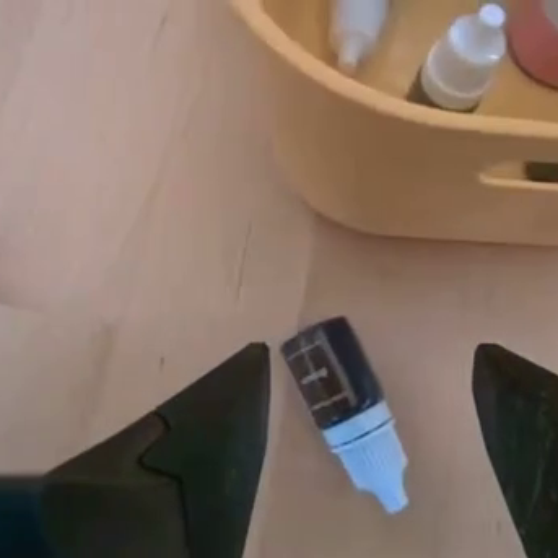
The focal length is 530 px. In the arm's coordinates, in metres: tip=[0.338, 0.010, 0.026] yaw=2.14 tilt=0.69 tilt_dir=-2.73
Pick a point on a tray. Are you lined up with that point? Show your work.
Tray: pixel (503, 155)
Spot straight below the gripper: (354, 397)
Error right in the image ≈ 0.016 m
Error up in the image ≈ 0.035 m
Image right, in the arm's axes = (cos(yaw), sin(yaw)) = (cos(2.14), sin(2.14)) = (-0.539, 0.842)
Image up, in the arm's axes = (-sin(yaw), cos(yaw)) = (-0.842, -0.539)
Move = error right * image right + error up * image up = 0.016 * (-0.539, 0.842) + 0.035 * (-0.842, -0.539) = (-0.038, -0.005) m
Target = tip + move = (0.338, 0.010) + (-0.038, -0.005) = (0.300, 0.005) m
Distance to move = sqrt((-0.038)^2 + (-0.005)^2) = 0.038 m
Lined up (within 0.02 m)? 0.038 >= 0.02, so no
